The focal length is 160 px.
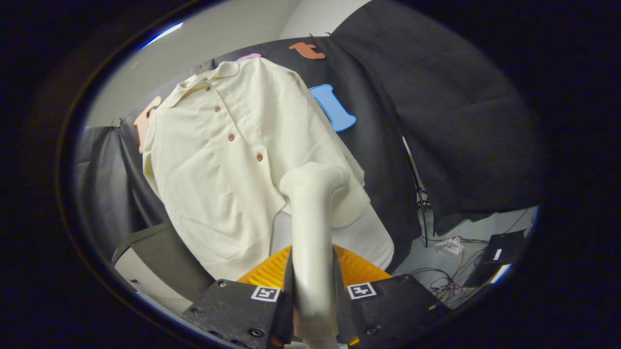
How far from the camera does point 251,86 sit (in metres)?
0.290

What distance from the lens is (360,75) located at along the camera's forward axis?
68.8 centimetres

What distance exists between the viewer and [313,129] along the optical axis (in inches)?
11.42

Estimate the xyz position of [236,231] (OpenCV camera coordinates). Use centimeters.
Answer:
(-13.9, 10.5, 24.7)

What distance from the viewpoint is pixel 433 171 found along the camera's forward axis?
0.760 meters

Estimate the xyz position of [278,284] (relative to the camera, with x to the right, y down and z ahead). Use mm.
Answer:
(-23, 76, 80)

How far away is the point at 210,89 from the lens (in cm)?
26.4

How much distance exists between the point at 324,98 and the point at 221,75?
1.657 ft

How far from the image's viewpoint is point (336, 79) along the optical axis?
2.353 feet

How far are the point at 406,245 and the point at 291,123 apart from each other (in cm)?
115.5

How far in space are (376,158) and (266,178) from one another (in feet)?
1.995

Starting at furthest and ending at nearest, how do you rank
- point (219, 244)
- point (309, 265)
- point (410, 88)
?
point (410, 88), point (219, 244), point (309, 265)

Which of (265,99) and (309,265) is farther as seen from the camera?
(265,99)

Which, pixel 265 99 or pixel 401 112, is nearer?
pixel 265 99

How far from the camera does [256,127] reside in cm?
27.5

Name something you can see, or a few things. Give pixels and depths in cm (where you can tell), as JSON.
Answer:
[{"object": "thin stand pole", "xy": [417, 189], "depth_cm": 93.3}, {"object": "dark box", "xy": [502, 247]}, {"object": "white garment steamer", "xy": [313, 228], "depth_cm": 12.7}, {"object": "cream button-up shirt", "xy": [228, 160], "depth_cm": 26.0}]

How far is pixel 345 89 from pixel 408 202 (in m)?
0.846

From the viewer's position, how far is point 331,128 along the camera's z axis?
1.023ft
